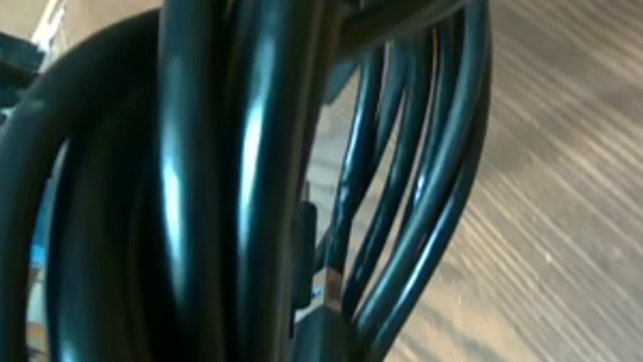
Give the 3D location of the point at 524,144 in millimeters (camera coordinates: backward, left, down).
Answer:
(-274, -76, -14)

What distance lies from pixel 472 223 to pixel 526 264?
0.03 m

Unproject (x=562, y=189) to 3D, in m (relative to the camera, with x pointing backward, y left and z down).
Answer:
(-0.258, -0.086, 0.003)

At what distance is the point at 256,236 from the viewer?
69 mm

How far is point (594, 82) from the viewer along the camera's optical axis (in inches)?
10.17

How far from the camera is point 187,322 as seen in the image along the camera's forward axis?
0.07 meters

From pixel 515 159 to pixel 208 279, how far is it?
0.23m

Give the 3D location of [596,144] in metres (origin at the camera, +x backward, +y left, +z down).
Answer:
(-0.252, -0.095, -0.012)

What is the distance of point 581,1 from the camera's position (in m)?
0.27

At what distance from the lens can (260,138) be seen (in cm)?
6.9

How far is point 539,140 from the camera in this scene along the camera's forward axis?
0.27 m

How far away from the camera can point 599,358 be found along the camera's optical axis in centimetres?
23.4

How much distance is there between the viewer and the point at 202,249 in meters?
0.07

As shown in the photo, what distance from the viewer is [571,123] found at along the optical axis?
0.26m
